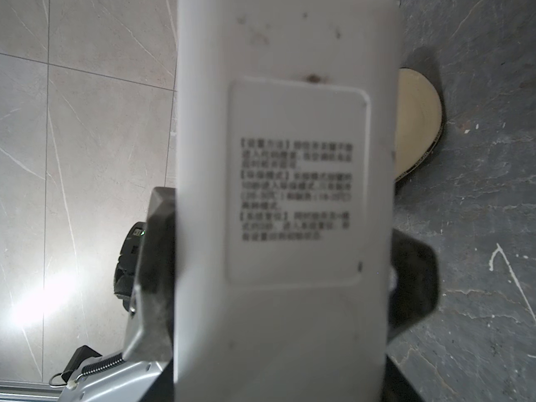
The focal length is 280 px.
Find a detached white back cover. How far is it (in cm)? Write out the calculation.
Location: (289, 39)
Edge pixels: (177, 195), (391, 200)
Size in the image = √((391 − 177)² + (200 − 195)²) = 214 px
True size ≈ 4.8 cm
Distance from the camera = focal length × true size ÷ size in the image = 280 × 4.8 ÷ 214 = 6.3 cm
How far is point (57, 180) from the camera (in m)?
0.62
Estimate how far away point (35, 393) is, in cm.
70.0
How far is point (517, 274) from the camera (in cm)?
23.9
